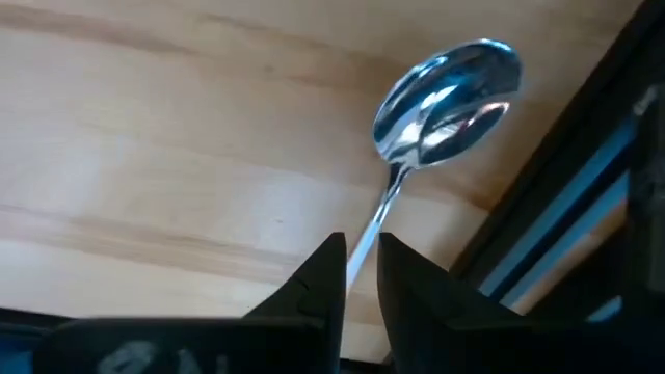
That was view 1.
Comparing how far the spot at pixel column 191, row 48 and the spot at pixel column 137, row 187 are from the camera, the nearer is the spot at pixel column 191, row 48.
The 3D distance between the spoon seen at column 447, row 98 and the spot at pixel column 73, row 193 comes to 15 centimetres.
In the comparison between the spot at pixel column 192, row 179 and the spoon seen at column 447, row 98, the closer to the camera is the spoon seen at column 447, row 98.
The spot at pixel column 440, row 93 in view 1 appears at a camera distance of 10 centimetres.
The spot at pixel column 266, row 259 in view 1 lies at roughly 17 centimetres from the camera.
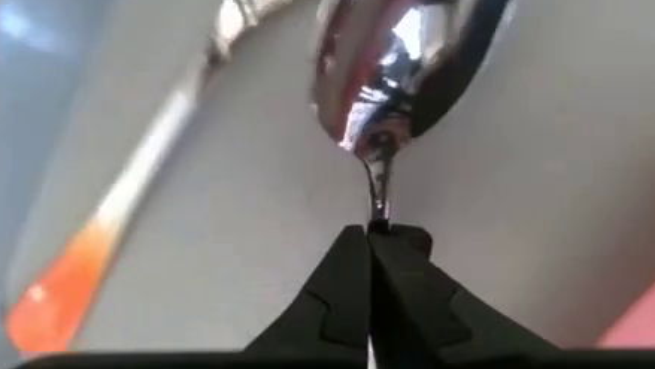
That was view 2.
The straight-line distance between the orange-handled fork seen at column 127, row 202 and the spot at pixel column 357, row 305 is 9 centimetres.
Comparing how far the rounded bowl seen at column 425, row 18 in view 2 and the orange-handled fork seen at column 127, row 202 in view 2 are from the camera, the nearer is the rounded bowl.
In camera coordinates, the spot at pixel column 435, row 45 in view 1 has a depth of 10 centimetres.
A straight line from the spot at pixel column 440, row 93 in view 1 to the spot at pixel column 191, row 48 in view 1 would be 8 centimetres long.
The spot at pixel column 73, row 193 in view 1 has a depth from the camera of 14 centimetres.
